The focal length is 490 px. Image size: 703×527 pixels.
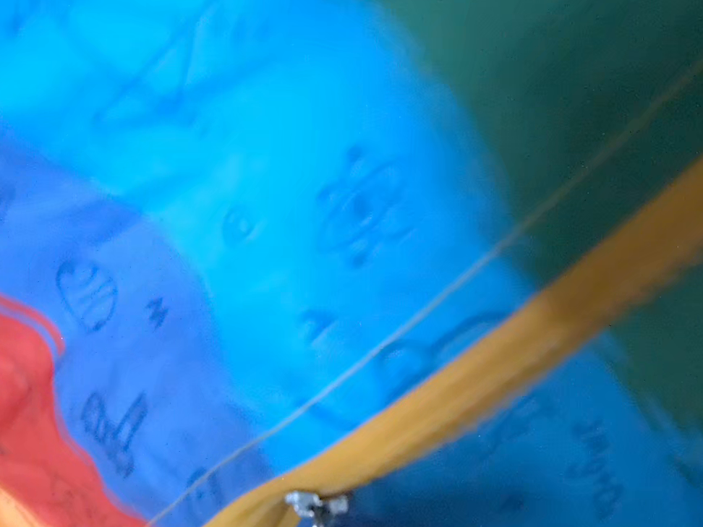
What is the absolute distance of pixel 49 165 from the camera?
0.074m

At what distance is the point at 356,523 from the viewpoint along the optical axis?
103mm

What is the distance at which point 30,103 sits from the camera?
7.1 centimetres

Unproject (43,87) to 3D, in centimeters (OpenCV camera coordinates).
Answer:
(-4.7, -2.5, 7.1)

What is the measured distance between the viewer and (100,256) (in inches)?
3.20

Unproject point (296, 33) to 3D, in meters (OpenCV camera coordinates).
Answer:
(-0.008, -0.030, 0.071)

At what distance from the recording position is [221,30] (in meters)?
0.071

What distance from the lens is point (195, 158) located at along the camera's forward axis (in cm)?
7.5

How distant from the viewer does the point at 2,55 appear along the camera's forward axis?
7.1 centimetres

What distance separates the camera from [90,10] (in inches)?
2.76

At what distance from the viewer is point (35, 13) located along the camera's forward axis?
71mm

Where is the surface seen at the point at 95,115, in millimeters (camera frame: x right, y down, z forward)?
(-40, -21, 73)
